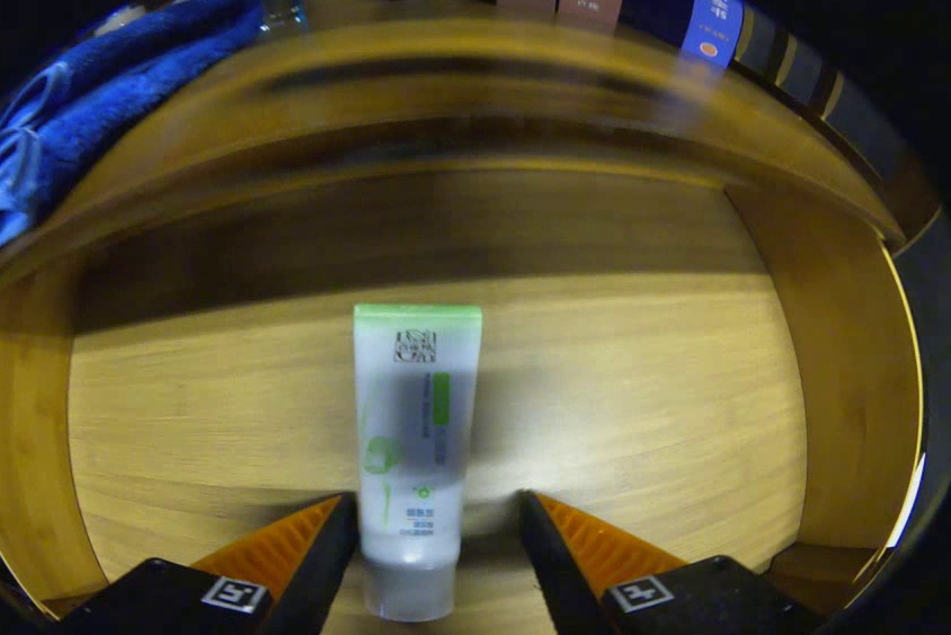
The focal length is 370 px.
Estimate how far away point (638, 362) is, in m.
0.157
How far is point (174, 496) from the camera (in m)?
0.142
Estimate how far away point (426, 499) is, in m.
0.117
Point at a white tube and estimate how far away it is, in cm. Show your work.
Pixel: (401, 473)
Edges: (360, 462), (465, 462)
Size in pixels = 465 - 360 = 105 px
Physical size ≈ 3.5 cm
Distance from the camera = focal length * physical size / size in pixels = 370 * 3.5 / 105 = 12.3 cm
